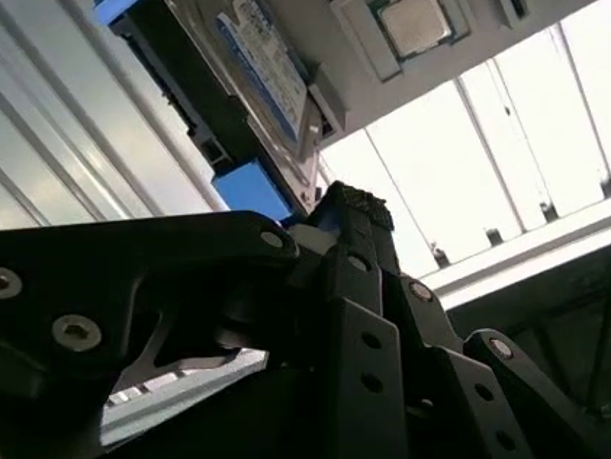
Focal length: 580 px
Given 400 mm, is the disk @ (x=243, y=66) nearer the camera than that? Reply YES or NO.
YES

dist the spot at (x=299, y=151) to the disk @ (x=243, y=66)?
42 mm

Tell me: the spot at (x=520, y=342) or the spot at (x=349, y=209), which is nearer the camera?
The spot at (x=349, y=209)

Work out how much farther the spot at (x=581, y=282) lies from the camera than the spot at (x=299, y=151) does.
1109 mm

